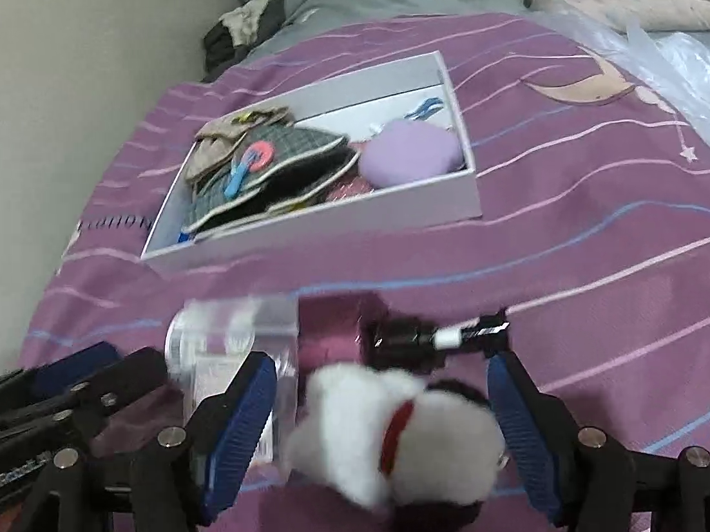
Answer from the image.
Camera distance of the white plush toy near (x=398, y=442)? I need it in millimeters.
128 mm from the camera.
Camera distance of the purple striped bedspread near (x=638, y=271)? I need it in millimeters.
164 mm from the camera.
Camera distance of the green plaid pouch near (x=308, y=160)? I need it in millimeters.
244 mm from the camera.
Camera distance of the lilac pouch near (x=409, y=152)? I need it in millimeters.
250 mm from the camera.
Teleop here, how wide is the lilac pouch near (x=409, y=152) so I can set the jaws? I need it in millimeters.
About 67 mm.
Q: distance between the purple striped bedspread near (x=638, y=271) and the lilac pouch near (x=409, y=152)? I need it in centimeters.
My estimate is 15.6 cm.
